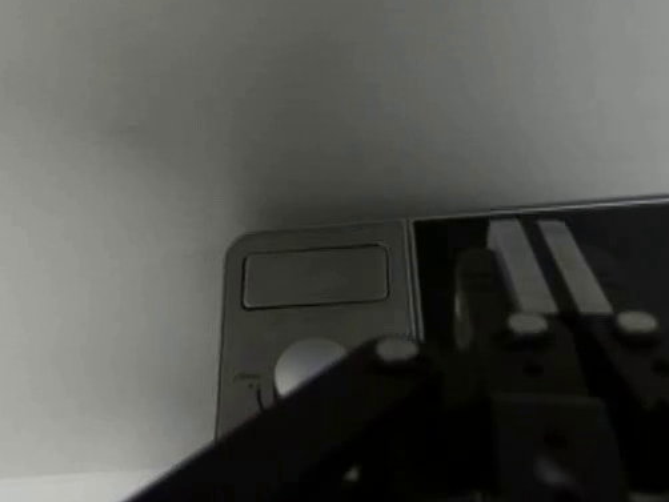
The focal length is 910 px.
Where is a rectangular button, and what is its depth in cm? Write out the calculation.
Location: (305, 277)
Edges: (244, 283), (386, 272)
Apparent size = sqrt((386 - 244)^2 + (283 - 272)^2) = 142 px
True size: about 5.8 cm
Depth = focal length * true size / apparent size = 910 * 5.8 / 142 = 37.2 cm
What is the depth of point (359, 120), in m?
0.35
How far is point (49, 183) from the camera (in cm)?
37.6
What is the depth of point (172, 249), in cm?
41.8
